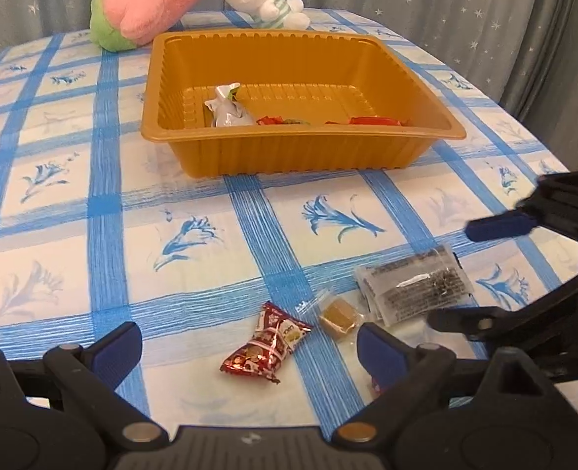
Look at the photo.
How far from the camera would you say point (454, 36) is? Roughly is fine. Tell me briefly. Looks like 1019 millimeters.
Do you think point (443, 135) or point (6, 268) is closer to the camera? Tell me briefly. Point (6, 268), it seems.
Could you estimate how much farther point (179, 166) is from the camera than point (438, 321)? Roughly is fine. Tell me briefly. Point (179, 166) is 104 millimeters farther back.
Need depth of point (332, 219) from the camera. Roughly is fine. Tell me briefly. Depth: 291 millimeters.
Need depth of point (40, 64) from the camera. Roughly is fine. Tell me briefly. Depth: 443 millimeters.
Estimate the real-world distance between point (40, 64) and point (179, 166). Roughly is fine. Tell me briefly. It's about 389 millimeters.
